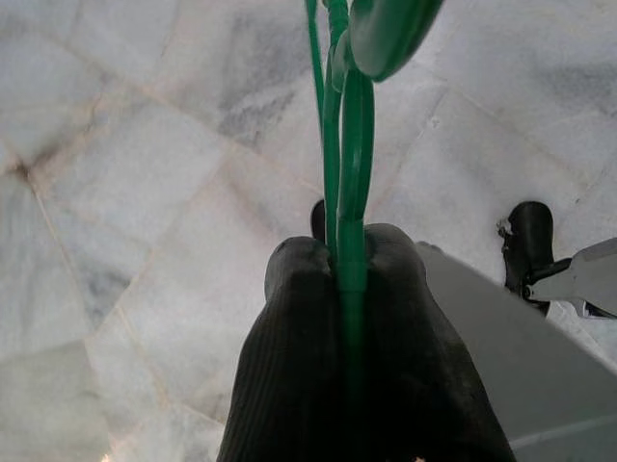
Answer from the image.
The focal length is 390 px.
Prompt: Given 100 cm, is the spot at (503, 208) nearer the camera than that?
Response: yes

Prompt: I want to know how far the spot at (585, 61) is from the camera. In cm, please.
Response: Roughly 58.8 cm.

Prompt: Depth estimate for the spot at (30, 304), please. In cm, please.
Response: The depth is 66.9 cm.

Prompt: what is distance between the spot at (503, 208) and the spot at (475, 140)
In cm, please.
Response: It's about 11.7 cm.

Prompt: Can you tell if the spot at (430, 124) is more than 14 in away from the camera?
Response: yes

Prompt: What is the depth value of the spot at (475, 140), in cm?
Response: Roughly 60.4 cm from the viewpoint.

